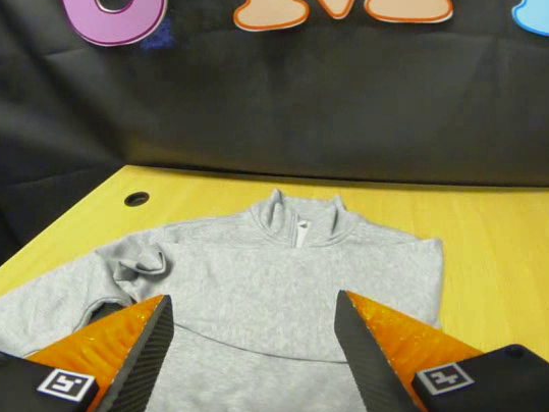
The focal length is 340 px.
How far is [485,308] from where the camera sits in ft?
1.119

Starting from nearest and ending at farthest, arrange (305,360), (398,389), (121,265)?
(398,389), (305,360), (121,265)

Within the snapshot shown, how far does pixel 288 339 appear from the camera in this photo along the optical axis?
13.20 inches

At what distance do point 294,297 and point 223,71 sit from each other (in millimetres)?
421

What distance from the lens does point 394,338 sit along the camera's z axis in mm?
108

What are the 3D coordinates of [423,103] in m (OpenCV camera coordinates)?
(0.256, -0.188, 0.490)

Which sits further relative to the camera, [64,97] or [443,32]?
[64,97]

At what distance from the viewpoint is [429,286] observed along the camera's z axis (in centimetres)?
37.7

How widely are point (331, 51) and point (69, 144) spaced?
58.5cm

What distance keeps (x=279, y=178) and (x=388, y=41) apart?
1.221 feet

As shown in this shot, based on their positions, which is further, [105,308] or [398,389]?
[105,308]

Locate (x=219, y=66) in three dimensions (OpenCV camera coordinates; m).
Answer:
(-0.092, -0.267, 0.505)

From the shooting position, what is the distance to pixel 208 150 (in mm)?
628

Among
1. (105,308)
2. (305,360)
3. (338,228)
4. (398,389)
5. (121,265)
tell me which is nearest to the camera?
(398,389)

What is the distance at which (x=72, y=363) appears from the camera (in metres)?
0.083

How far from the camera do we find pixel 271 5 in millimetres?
421

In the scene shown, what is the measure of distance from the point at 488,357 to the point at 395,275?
0.346 metres

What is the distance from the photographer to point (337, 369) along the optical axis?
29.9cm

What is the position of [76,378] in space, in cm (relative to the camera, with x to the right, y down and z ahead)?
(-5.4, 6.0, 6.9)

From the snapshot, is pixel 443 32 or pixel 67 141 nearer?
pixel 443 32

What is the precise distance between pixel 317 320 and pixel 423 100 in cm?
42.1

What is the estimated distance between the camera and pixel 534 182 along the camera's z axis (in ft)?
1.734

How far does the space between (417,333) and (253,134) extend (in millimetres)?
528
